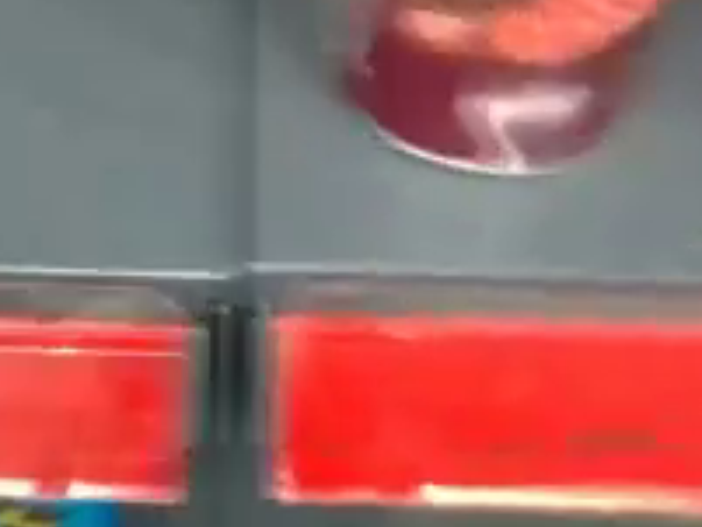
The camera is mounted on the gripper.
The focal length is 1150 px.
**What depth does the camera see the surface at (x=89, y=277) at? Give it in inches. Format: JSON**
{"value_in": 8.8}

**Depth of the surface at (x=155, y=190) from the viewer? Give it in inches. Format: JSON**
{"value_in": 9.4}

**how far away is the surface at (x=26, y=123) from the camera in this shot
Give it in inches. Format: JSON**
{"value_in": 9.7}

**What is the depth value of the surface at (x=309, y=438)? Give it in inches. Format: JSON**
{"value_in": 9.1}

